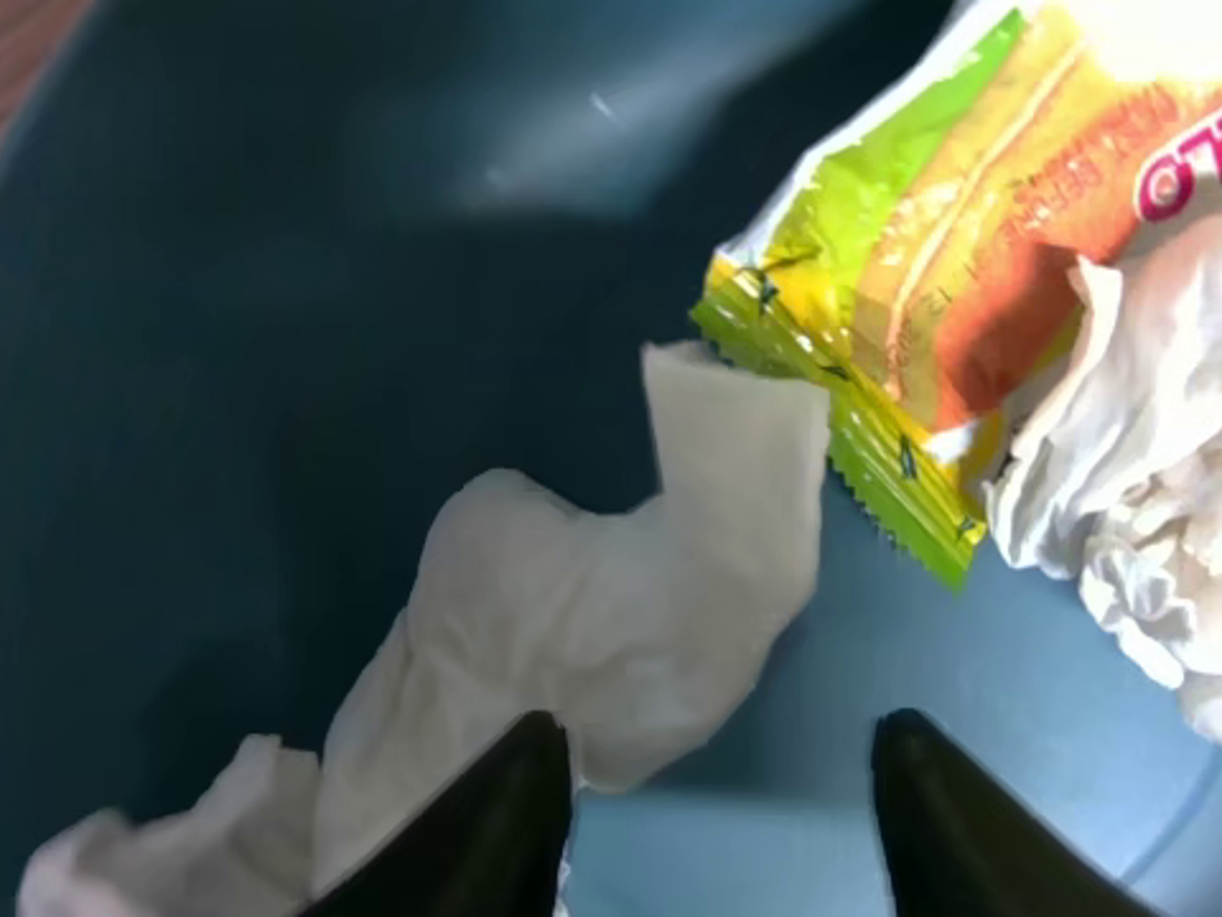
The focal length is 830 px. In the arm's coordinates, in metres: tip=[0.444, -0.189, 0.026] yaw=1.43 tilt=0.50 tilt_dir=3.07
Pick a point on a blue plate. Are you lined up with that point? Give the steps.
Blue plate: at (276, 304)
Spot straight below the gripper: (706, 749)
Offset right in the picture ≈ -0.055 m
Offset up in the picture ≈ 0.054 m
Picture right, in the arm's axes = (cos(yaw), sin(yaw)) = (cos(1.43), sin(1.43)) = (0.140, 0.990)
Picture up, in the arm's axes = (-sin(yaw), cos(yaw)) = (-0.990, 0.140)
Move = offset right × picture right + offset up × picture up = -0.055 × (0.140, 0.990) + 0.054 × (-0.990, 0.140) = (-0.061, -0.047) m
New position = tip + move = (0.444, -0.189) + (-0.061, -0.047) = (0.383, -0.236) m
Length of the move = √((-0.061)² + (-0.047)²) = 0.077 m
Lined up (within 0.02 m)? 0.077 ≥ 0.02, so no
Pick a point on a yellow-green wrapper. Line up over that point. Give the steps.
Yellow-green wrapper: at (963, 304)
Spot straight below the gripper: (706, 749)
Offset right in the picture ≈ 0.030 m
Offset up in the picture ≈ 0.053 m
Picture right, in the arm's axes = (cos(yaw), sin(yaw)) = (cos(1.43), sin(1.43)) = (0.140, 0.990)
Picture up, in the arm's axes = (-sin(yaw), cos(yaw)) = (-0.990, 0.140)
Move = offset right × picture right + offset up × picture up = 0.030 × (0.140, 0.990) + 0.053 × (-0.990, 0.140) = (-0.048, 0.037) m
New position = tip + move = (0.444, -0.189) + (-0.048, 0.037) = (0.396, -0.152) m
Length of the move = √((-0.048)² + 0.037²) = 0.061 m
Lined up before the move (within 0.02 m)? 0.061 ≥ 0.02, so no
